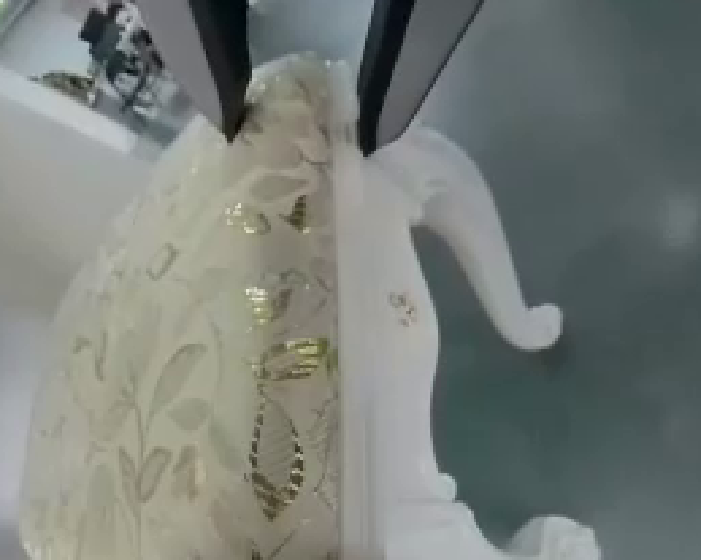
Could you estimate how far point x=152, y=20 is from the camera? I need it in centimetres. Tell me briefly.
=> 11.6 cm.
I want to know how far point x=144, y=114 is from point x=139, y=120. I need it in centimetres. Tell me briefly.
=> About 8.1 cm, straight-line.
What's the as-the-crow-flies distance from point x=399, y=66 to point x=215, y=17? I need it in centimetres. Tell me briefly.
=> 6.0 cm
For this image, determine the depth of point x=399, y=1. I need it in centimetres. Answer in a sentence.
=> The depth is 11.8 cm.
